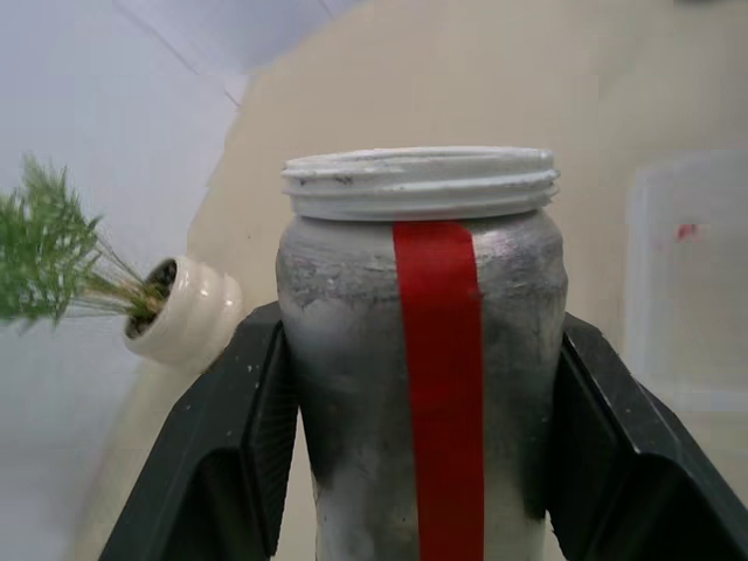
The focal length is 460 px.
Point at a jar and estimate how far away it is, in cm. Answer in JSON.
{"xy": [422, 351], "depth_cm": 6.1}
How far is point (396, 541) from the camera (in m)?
0.07
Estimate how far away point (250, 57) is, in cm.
77.8
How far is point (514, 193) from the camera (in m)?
0.06
